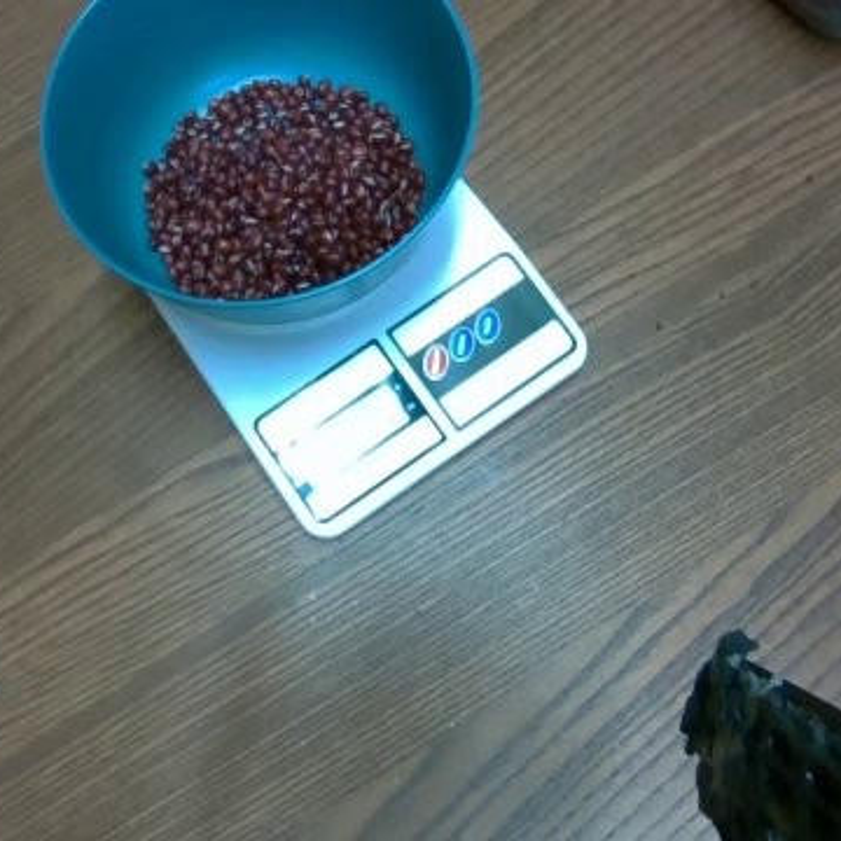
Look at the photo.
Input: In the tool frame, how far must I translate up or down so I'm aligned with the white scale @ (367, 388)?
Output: 0.065 m down
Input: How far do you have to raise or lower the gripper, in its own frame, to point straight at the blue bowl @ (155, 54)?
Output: 0.071 m up
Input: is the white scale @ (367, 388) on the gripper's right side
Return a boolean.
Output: true
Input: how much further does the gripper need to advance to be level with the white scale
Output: 0.244 m
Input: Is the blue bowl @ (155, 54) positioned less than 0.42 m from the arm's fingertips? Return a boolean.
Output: true
